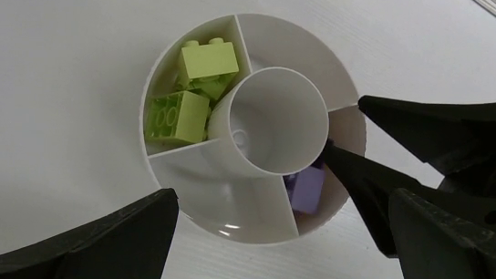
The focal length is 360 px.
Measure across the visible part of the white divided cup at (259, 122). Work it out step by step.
Real size ≈ 7.2 cm
Edge pixels: (209, 122), (327, 122)
Size in pixels = 327 - 209 = 118 px
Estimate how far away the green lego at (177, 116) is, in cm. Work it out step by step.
Real size ≈ 3.3 cm
Edge pixels: (174, 142), (180, 92)
Size in pixels = √((180 - 174)² + (142 - 92)²) = 50 px
Distance = focal length · real size / size in pixels = 360 · 3.3 / 50 = 23.8 cm
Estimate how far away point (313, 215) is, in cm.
24.4
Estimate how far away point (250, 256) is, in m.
0.31
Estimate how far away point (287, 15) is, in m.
0.34
